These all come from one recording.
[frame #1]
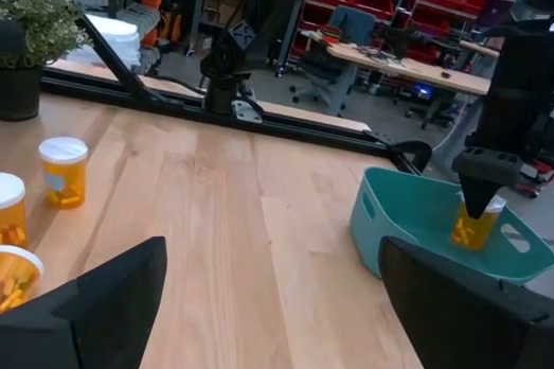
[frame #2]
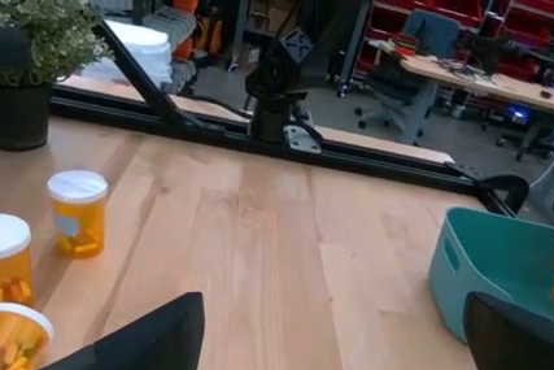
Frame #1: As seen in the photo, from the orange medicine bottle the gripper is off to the right.
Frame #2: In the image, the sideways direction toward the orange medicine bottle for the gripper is left.
